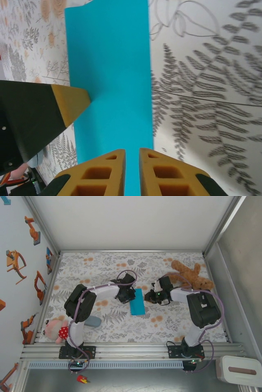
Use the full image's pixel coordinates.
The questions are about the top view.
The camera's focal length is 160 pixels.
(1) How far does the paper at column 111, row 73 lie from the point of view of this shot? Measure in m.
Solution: 0.13 m.
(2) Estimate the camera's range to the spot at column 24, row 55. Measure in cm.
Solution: 32 cm.
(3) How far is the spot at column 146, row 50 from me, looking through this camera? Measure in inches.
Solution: 4 in.
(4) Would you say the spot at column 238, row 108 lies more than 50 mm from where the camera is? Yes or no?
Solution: Yes.
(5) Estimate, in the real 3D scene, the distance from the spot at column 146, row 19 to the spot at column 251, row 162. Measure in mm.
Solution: 95 mm.
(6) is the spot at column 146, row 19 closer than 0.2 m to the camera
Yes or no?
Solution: Yes.
